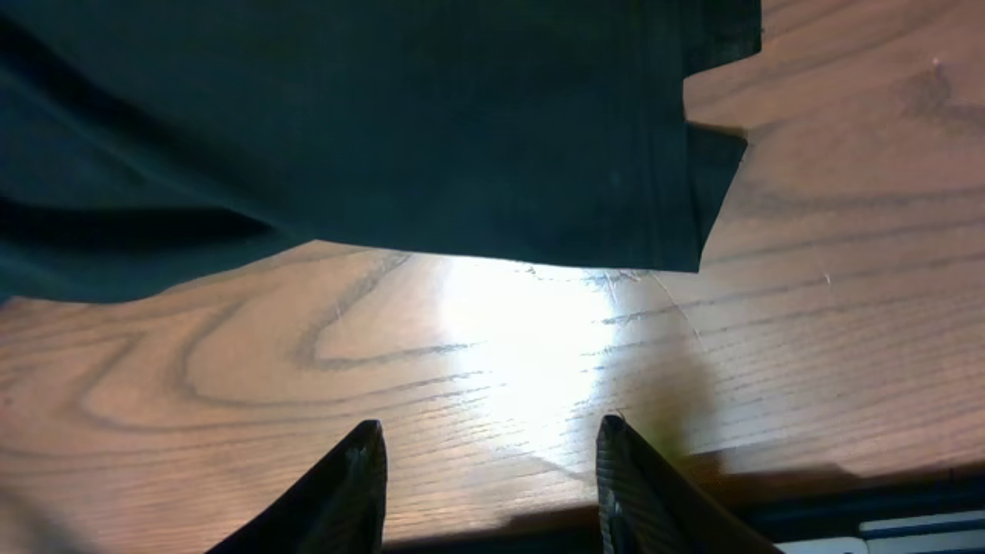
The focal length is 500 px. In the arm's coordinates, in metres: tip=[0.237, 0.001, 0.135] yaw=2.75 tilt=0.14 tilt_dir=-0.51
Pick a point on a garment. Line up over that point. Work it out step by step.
Garment: pixel (439, 125)
Going straight down, the gripper lands at: (536, 223)
Offset right in the image: about -0.044 m
Offset up in the image: about 0.043 m
Image right, in the arm's axes = (cos(yaw), sin(yaw)) = (cos(2.75), sin(2.75)) = (-0.924, 0.382)
Image up, in the arm's axes = (-sin(yaw), cos(yaw)) = (-0.382, -0.924)
Move = offset right * image right + offset up * image up = -0.044 * (-0.924, 0.382) + 0.043 * (-0.382, -0.924) = (0.024, -0.057) m
Goal = tip + move = (0.237, 0.001) + (0.024, -0.057) = (0.261, -0.056) m
Length of the move = sqrt(0.024^2 + (-0.057)^2) = 0.062 m
Lined up before the move (within 0.02 m)? 0.062 >= 0.02, so no
